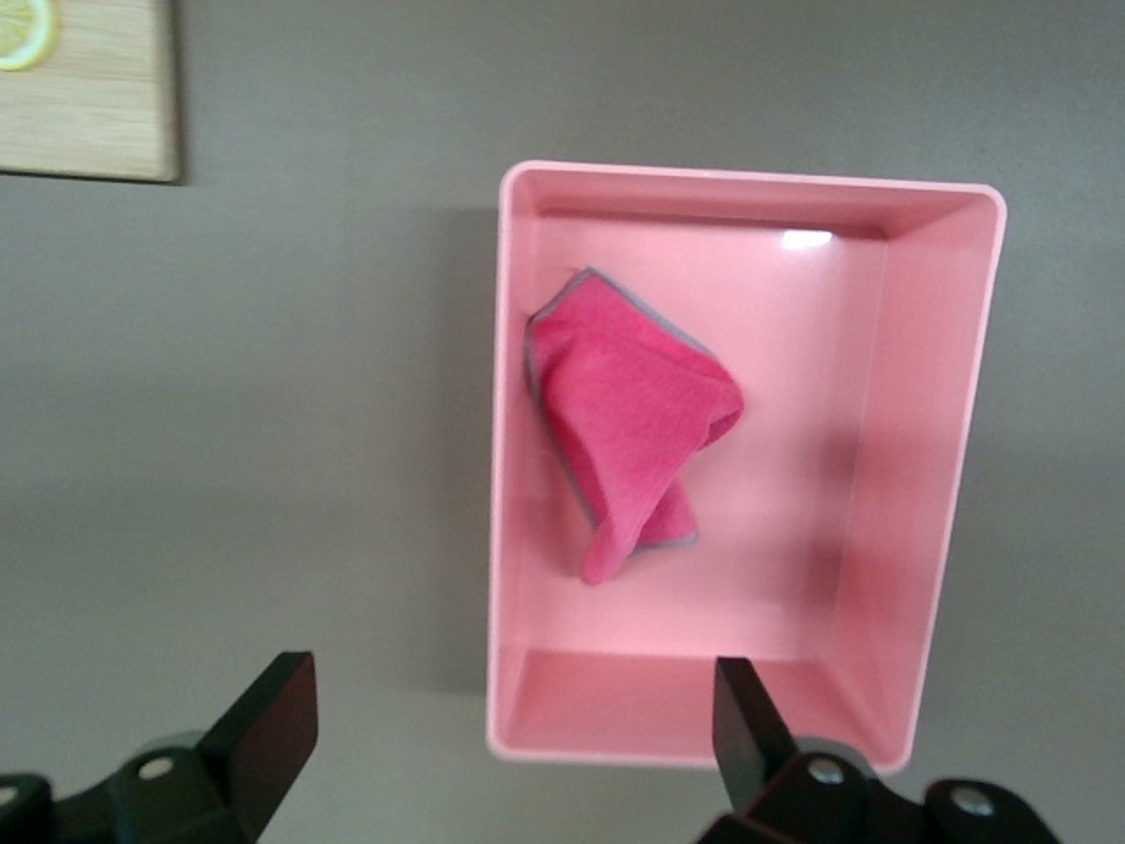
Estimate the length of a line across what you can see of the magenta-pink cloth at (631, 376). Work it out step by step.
True size ≈ 18.2 cm
Edge pixels: (603, 275), (678, 542)
Size in pixels = √((678 − 603)² + (542 − 275)²) = 277 px
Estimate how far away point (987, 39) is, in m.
0.40
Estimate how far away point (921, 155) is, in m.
0.41
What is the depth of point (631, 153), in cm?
41.0
